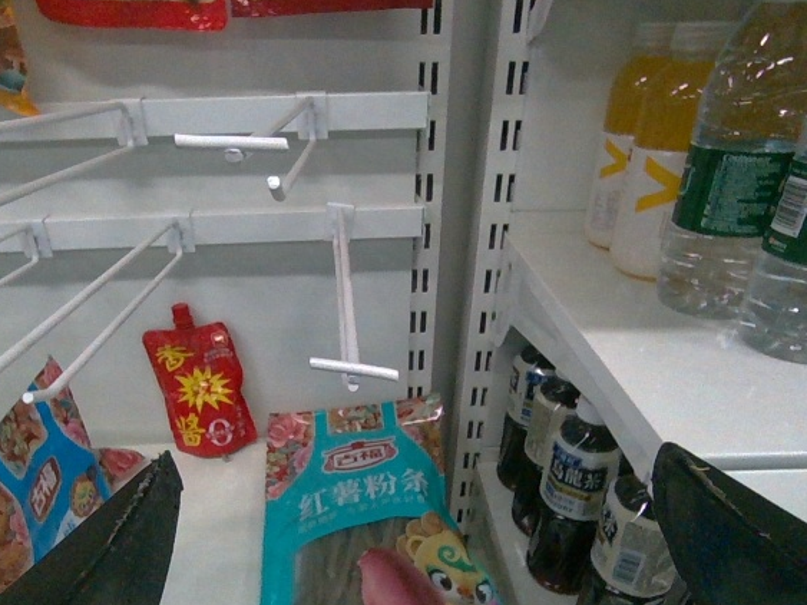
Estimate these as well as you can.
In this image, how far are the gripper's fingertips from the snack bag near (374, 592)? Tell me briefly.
From the fingertips, the distance to the snack bag near (374, 592) comes to 14.5 inches.
